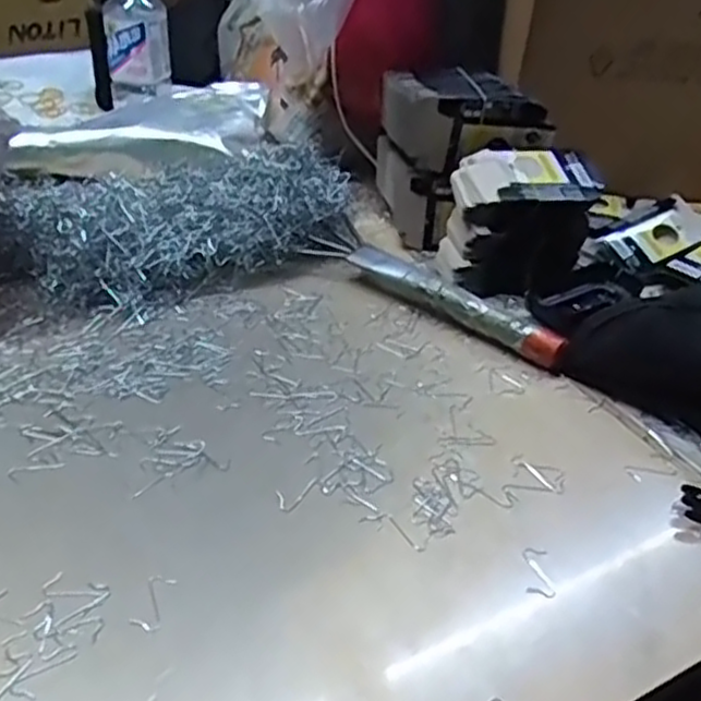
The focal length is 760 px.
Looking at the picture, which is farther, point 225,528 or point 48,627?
point 225,528

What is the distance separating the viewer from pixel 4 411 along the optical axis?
0.534 m

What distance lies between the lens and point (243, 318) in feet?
2.130

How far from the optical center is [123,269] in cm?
63.3

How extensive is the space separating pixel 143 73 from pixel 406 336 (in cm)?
52.0

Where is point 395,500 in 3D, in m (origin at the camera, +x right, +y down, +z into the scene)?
(0.029, 0.097, 0.492)

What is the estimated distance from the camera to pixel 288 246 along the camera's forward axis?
69.1 centimetres

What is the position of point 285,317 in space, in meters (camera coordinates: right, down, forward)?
(-0.057, -0.028, 0.655)

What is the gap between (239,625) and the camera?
413 mm

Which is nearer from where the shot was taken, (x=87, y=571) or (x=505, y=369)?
(x=87, y=571)

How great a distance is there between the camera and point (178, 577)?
1.420ft

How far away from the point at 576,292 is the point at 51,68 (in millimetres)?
822

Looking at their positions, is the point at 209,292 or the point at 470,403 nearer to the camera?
the point at 470,403

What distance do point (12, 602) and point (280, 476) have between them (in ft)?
0.572

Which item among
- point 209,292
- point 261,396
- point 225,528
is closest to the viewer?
point 225,528

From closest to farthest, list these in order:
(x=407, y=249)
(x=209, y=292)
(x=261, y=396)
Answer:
1. (x=261, y=396)
2. (x=209, y=292)
3. (x=407, y=249)

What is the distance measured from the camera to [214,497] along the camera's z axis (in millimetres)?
482

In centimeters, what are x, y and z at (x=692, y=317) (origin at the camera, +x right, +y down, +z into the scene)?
(24.3, -2.3, 55.1)

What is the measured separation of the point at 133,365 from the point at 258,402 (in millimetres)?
107

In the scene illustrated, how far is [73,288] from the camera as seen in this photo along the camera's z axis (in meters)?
0.642

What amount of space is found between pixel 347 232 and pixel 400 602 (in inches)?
15.28

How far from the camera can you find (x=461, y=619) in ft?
1.383

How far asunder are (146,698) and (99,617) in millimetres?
55
